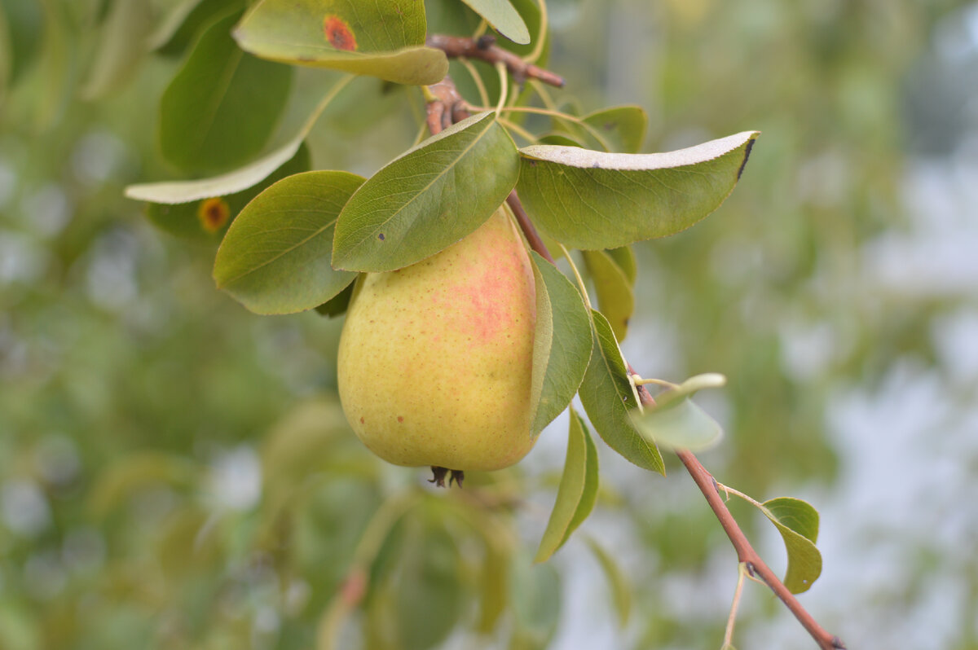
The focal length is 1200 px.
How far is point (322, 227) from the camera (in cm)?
38.7
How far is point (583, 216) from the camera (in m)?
0.363
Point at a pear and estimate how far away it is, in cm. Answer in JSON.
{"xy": [445, 356], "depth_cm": 36.6}
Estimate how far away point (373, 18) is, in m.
0.356
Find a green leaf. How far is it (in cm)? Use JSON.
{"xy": [626, 190], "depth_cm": 35.6}
